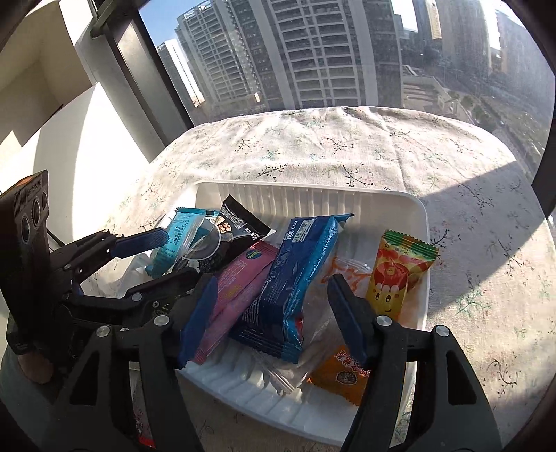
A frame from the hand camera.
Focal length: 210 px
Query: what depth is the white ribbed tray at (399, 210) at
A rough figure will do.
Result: around 166 millimetres
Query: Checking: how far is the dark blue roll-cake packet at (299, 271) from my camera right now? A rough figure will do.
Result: around 147 millimetres
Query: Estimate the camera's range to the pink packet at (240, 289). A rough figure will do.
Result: around 162 millimetres
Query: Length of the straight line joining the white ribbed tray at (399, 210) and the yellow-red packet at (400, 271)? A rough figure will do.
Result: around 74 millimetres
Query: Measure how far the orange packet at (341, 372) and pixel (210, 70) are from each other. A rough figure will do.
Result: around 630 millimetres
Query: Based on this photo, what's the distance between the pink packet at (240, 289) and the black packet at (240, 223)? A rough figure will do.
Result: around 63 millimetres
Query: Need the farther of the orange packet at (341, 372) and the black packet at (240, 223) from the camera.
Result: the black packet
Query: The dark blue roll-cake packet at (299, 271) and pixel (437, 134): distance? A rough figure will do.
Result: around 321 millimetres
